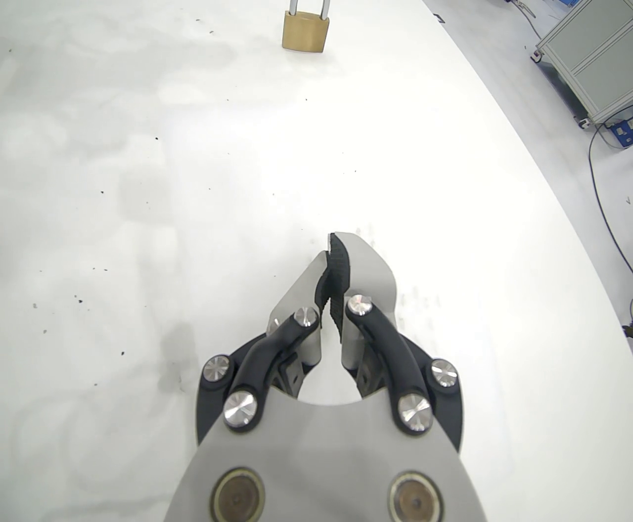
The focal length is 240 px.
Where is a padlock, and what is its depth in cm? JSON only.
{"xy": [304, 29], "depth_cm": 23.2}
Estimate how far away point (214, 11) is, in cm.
24.7
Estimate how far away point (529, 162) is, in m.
0.280
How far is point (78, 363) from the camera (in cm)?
12.7
